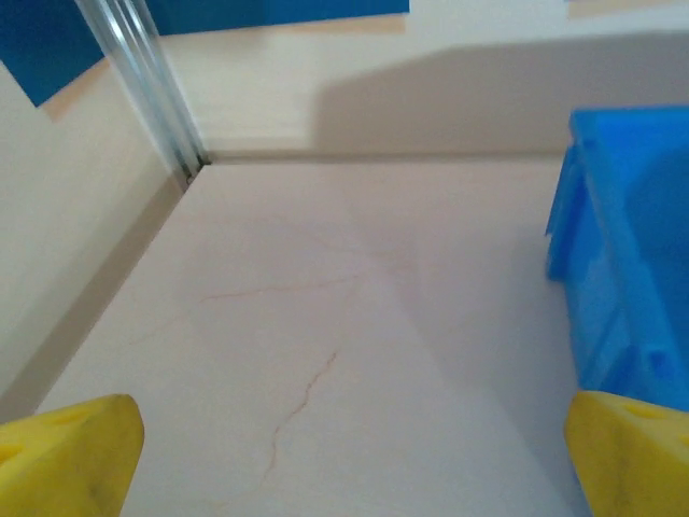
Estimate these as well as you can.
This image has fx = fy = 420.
What's the z-distance of the spot at pixel (237, 100) from the camera? (Unit: centimetres) No need to be exact. Format: JSON
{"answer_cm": 45}
Of the two, the spot at pixel (495, 122) and the spot at pixel (644, 416), which one is farther back? Format: JSON
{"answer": "spot at pixel (495, 122)"}
Give me the direct distance from the spot at pixel (495, 122) to the spot at pixel (237, 100). (Unit: centimetres) No need to be exact. Format: JSON
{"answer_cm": 27}
Relative to the spot at pixel (642, 439), how far back does the spot at pixel (73, 317) sit? (Unit: centimetres) No need to be exact. Format: JSON
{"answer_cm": 31}
